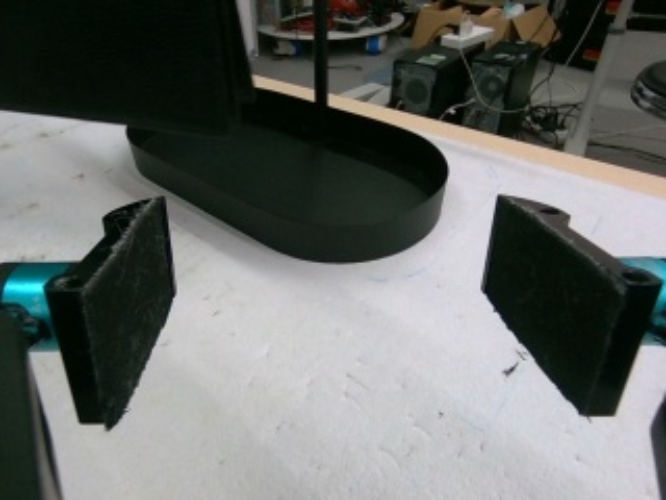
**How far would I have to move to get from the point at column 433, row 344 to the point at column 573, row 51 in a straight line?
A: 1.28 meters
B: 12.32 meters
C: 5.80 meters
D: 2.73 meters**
D

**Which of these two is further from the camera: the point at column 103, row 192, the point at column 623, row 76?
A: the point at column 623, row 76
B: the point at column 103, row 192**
A

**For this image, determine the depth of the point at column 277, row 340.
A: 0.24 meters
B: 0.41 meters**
A

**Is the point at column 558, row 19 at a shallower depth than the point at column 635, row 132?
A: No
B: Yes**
A

